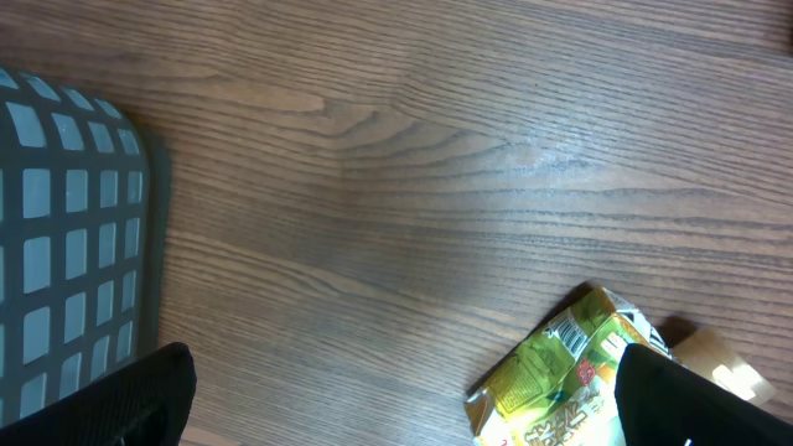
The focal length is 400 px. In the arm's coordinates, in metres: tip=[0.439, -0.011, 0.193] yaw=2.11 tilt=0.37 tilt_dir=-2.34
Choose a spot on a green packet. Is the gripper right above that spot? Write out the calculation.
Green packet: at (543, 403)
Spot straight below the gripper: (425, 243)
Offset right in the picture ≈ 0.079 m
Offset up in the picture ≈ -0.096 m
Picture right, in the arm's axes = (cos(yaw), sin(yaw)) = (cos(2.11), sin(2.11)) = (-0.513, 0.858)
Picture up, in the arm's axes = (-sin(yaw), cos(yaw)) = (-0.858, -0.513)
Move = offset right * picture right + offset up * picture up = 0.079 * (-0.513, 0.858) + (-0.096) * (-0.858, -0.513) = (0.042, 0.117) m
Goal = tip + move = (0.439, -0.011) + (0.042, 0.117) = (0.481, 0.106) m
Length of the move = sqrt(0.042^2 + 0.117^2) = 0.124 m
Lined up (within 0.02 m)? 0.124 >= 0.02, so no
